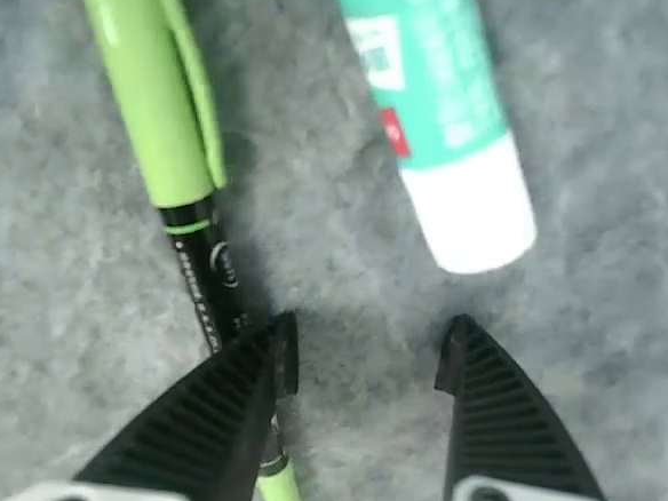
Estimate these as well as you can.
How far apart are the spot at pixel 394,311 and the spot at pixel 316,384 in real space, point to point? Answer in m.
0.029 m
Is the spot at pixel 394,311 less than 0.05 m away from where the picture was taken?
no
Need the farther of the spot at pixel 350,263 and the spot at pixel 462,444 from the camera.
the spot at pixel 350,263
